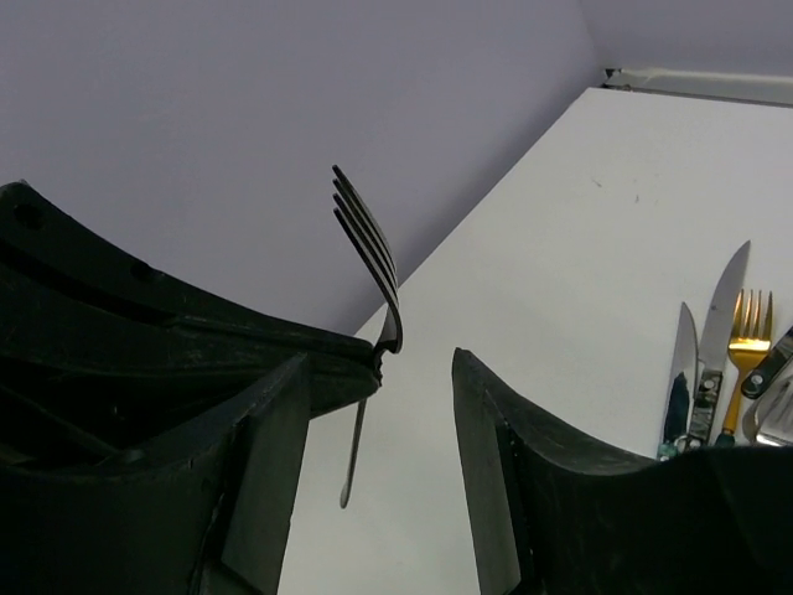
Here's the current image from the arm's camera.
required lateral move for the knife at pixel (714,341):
Right
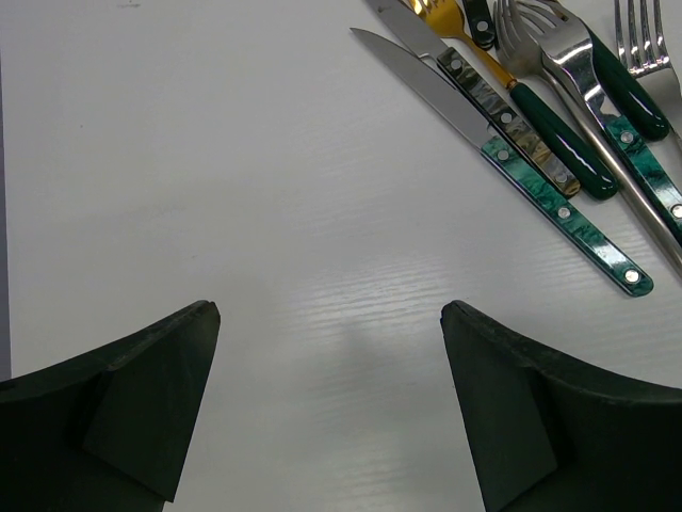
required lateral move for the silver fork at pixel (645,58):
Right
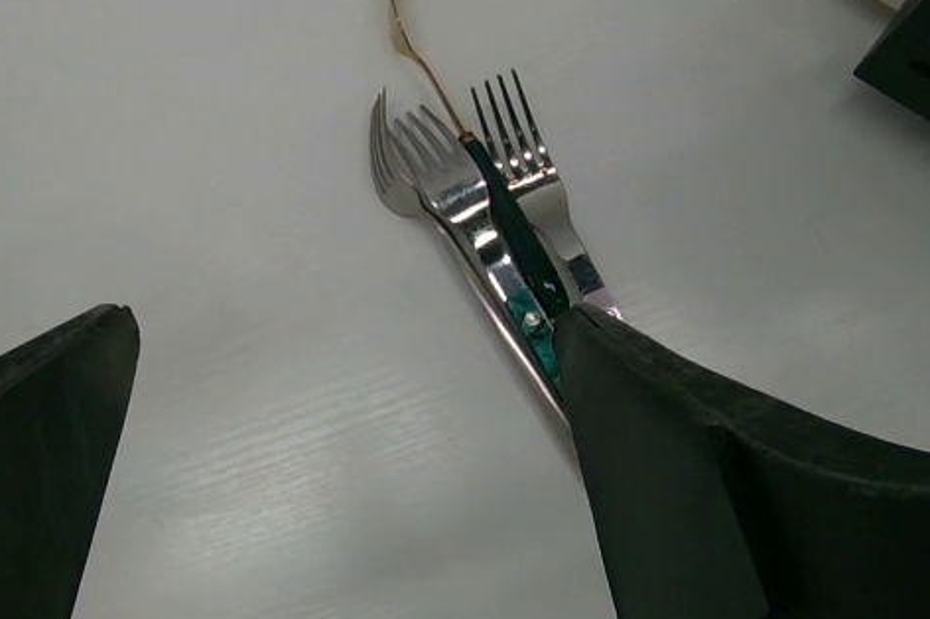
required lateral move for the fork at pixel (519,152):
Right
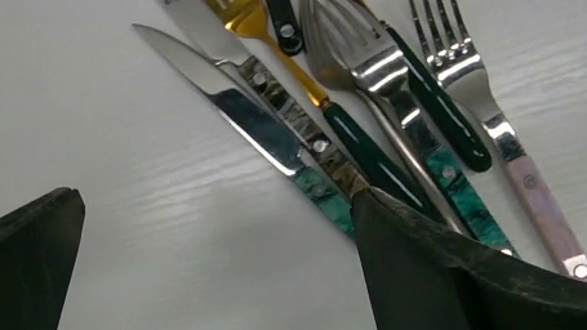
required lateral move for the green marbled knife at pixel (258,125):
Right
